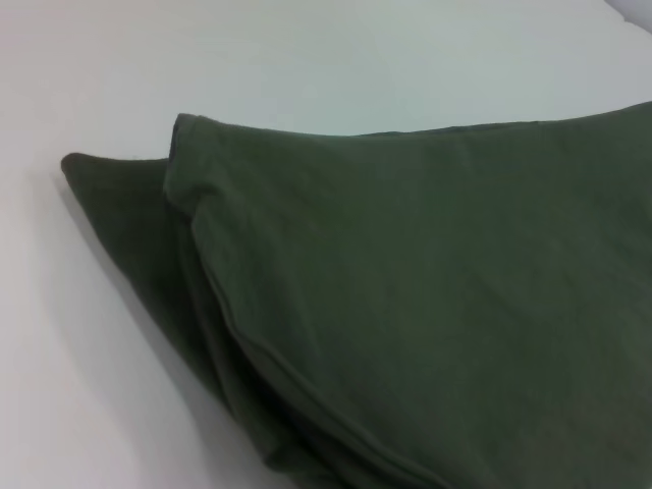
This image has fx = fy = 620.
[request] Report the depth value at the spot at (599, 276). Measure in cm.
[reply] 35.2 centimeters from the camera.
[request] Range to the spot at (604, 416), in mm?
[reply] 276 millimeters.
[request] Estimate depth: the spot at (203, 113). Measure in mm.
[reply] Roughly 339 millimeters from the viewpoint.
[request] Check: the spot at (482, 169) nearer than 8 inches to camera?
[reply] No
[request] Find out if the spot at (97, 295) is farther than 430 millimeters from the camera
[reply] No
